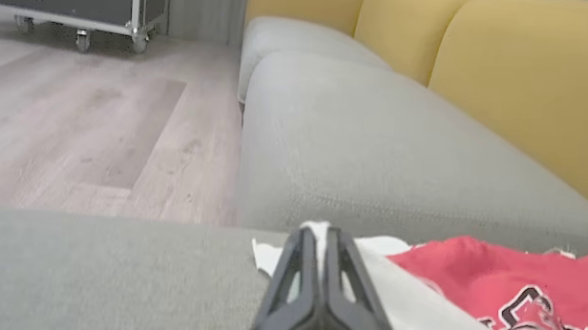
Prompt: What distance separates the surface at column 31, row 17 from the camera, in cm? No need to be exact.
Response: 260 cm

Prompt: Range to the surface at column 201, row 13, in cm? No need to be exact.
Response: 349 cm

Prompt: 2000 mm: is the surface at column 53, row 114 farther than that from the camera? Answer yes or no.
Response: no

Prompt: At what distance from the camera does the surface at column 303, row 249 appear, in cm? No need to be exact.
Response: 10 cm

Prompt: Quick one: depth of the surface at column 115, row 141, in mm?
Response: 1477 mm

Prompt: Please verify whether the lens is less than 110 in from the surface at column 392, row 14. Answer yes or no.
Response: yes

